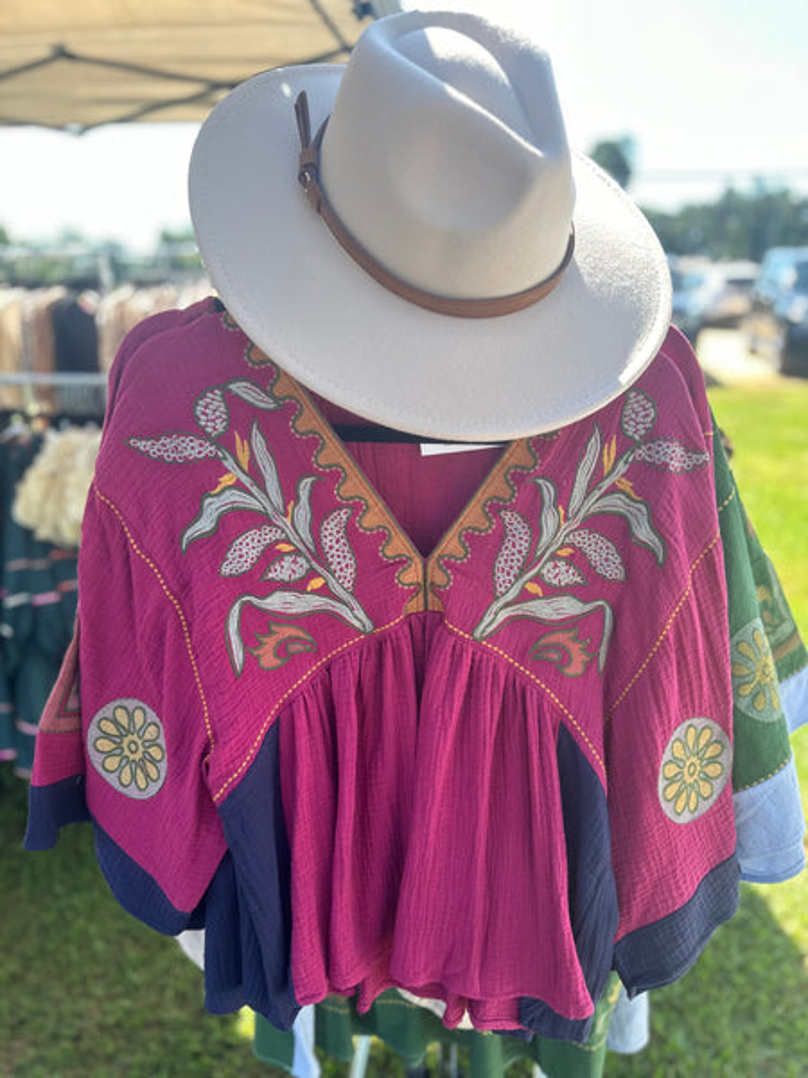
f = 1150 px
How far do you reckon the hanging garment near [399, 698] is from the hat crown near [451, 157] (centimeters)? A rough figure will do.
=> Around 45 cm.
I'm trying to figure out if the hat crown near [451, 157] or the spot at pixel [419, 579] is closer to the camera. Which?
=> It looks like the hat crown near [451, 157] is nearer.
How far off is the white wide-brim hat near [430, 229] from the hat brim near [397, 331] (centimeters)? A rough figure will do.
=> approx 8 cm
